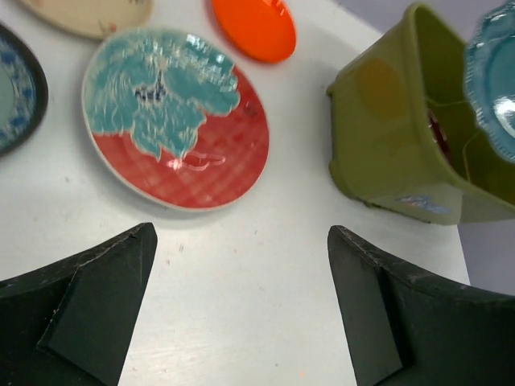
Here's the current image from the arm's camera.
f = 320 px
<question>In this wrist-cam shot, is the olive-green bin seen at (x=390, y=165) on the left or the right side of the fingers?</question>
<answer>It's right for the olive-green bin seen at (x=390, y=165).</answer>
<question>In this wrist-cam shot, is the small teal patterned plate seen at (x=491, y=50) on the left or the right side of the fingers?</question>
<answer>It's right for the small teal patterned plate seen at (x=491, y=50).</answer>
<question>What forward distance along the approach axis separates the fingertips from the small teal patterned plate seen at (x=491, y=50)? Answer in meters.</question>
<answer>Around 0.247m forward.</answer>
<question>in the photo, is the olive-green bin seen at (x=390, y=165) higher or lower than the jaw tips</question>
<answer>In the photo, the olive-green bin seen at (x=390, y=165) appears higher than the jaw tips.</answer>
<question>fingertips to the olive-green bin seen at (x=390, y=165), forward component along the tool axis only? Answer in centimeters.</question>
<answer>Estimated 20.8cm.</answer>
